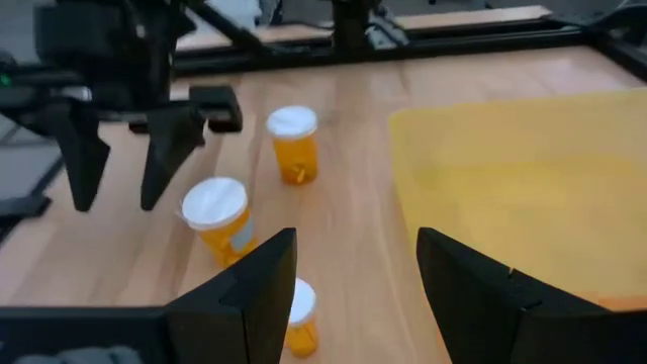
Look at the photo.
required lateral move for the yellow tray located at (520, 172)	right
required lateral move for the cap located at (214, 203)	left
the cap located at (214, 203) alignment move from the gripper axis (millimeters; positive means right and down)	-89, 39
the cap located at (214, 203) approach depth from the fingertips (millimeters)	116
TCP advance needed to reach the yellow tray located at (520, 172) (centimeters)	20.9
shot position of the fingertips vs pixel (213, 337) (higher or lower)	higher
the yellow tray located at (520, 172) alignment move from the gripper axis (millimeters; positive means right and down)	181, 46
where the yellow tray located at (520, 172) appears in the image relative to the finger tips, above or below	above
